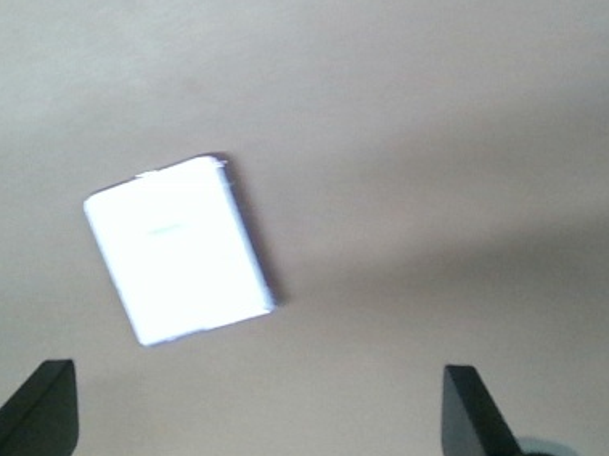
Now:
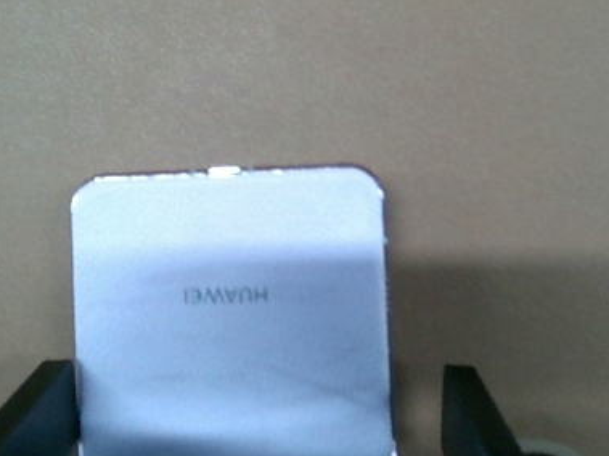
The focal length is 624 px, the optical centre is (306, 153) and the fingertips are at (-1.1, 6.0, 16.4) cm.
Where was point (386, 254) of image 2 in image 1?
[234, 190]
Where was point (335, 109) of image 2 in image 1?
[196, 124]
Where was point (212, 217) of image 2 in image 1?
[146, 201]
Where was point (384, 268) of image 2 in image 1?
[234, 198]
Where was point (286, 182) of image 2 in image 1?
[175, 173]
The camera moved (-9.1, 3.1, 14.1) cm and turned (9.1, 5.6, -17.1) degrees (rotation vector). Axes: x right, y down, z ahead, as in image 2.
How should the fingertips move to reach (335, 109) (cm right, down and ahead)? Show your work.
Same point in image 1: (196, 124)
Lens distortion: small
Corrected for the turn = (196, 124) rotated by (-9.1, -5.6, 17.1) degrees = (131, 181)
Disparity in x = 131 − 335 = -204 px
Pixels from centre = 131 − 306 = -175 px
Depth = (focal length × move right − pixels from centre × move ahead) / disparity = (624 × (-9.1) − (-175) × 14.1) / (-204) = (-5678.4 − (-2467.5)) / (-204) = -3210.9 / (-204) = 15.7 cm
Right of the camera = (x − centre x) × depth / focal length = (335 − 306) × 15.7 / 624 = 0.7 cm
Down from the camera = (y − centre y) × depth / focal length = (109 − 153) × 15.7 / 624 = -1.1 cm
From the fingertips = (right, down, depth) − fingertips = (0.7, -1.1, 15.7) − (-1.1, 6.0, 16.4) = (1.8, -7.1, -0.7) cm
Between the fingers? no
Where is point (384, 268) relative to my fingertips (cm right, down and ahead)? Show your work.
Same point in image 1: (234, 198)
Lens distortion: small
Corrected for the turn = (234, 198) rotated by (-9.1, -5.6, 17.1) degrees = (144, 266)
Disparity in x = 144 − 384 = -240 px
Pixels from centre = 144 − 306 = -162 px
Depth = (focal length × move right − pixels from centre × move ahead) / disparity = (624 × (-9.1) − (-162) × 14.1) / (-240) = (-5678.4 − (-2284.2)) / (-240) = -3394.2 / (-240) = 14.1 cm
Right of the camera = (x − centre x) × depth / focal length = (384 − 306) × 14.1 / 624 = 1.8 cm
Down from the camera = (y − centre y) × depth / focal length = (268 − 153) × 14.1 / 624 = 2.6 cm
From the fingertips = (right, down, depth) − fingertips = (1.8, 2.6, 14.1) − (-1.1, 6.0, 16.4) = (2.9, -3.4, -2.3) cm
Between the fingers? no
